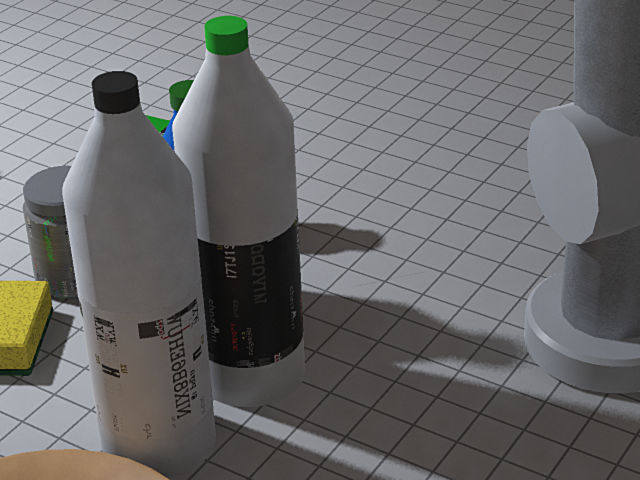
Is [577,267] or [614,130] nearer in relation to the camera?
[614,130]

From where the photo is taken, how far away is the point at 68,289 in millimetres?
1259

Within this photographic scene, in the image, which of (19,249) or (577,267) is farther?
(19,249)

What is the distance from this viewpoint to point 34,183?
124.0 centimetres

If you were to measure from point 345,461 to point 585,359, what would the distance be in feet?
0.675

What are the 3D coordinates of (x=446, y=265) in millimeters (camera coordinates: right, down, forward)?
(113, 23, 1296)

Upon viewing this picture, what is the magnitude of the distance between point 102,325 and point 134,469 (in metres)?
0.121

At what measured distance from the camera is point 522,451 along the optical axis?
1094 millimetres

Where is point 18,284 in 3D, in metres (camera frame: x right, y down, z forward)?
(-0.257, 0.038, 1.236)

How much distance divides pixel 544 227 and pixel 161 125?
39.3 cm

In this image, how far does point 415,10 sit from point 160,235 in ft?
2.763

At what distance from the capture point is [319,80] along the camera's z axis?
1.593 m

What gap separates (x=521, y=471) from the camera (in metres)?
1.076

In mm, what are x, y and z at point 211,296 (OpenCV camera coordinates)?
(-82, 43, 1091)

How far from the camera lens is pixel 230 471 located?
3.561 ft

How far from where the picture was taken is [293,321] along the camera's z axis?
1.124m

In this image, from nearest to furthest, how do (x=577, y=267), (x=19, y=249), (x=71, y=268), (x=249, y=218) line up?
(x=249, y=218), (x=577, y=267), (x=71, y=268), (x=19, y=249)

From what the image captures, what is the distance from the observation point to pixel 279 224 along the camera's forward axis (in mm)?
1063

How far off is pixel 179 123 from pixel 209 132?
32 millimetres

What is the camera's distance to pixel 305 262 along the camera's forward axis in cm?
130.7

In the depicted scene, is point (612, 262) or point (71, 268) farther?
point (71, 268)

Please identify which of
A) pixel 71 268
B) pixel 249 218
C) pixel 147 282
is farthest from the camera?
pixel 71 268

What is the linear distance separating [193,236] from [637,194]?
323 millimetres
